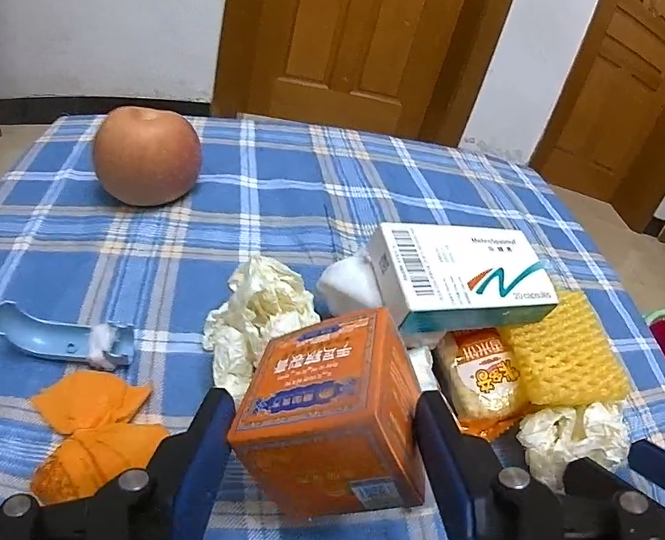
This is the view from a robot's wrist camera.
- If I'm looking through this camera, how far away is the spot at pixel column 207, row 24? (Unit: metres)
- 1.24 m.
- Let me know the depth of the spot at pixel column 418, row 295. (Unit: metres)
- 0.17 m.
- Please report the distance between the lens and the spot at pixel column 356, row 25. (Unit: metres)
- 1.48 m.
